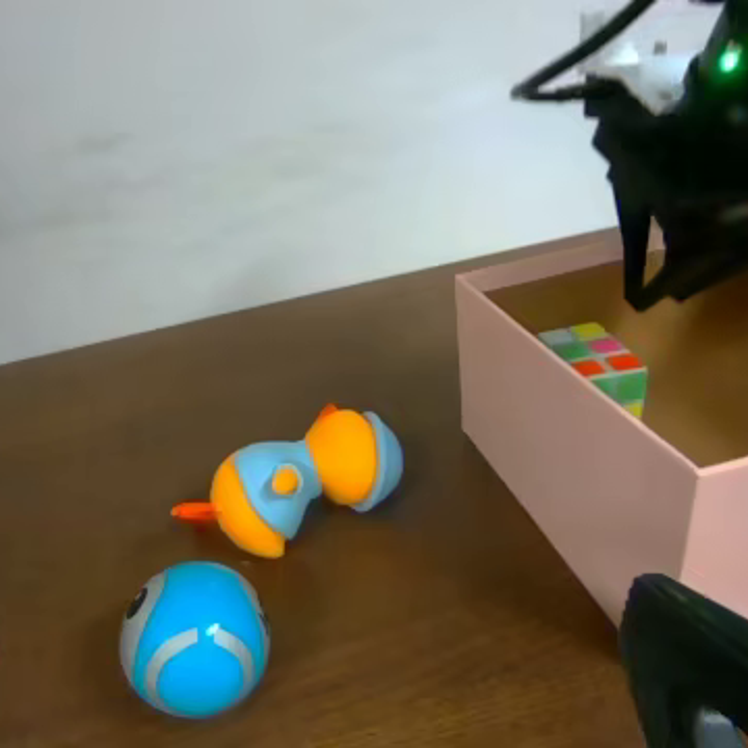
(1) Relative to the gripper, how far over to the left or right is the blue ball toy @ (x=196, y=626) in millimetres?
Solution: 40 millimeters left
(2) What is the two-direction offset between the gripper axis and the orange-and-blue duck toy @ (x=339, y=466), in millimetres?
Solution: 17 millimeters right, then 122 millimeters down
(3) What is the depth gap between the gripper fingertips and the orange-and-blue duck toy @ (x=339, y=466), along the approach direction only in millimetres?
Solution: 220 millimeters
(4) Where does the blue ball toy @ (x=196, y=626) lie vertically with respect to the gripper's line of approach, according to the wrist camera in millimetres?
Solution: 121 millimeters down
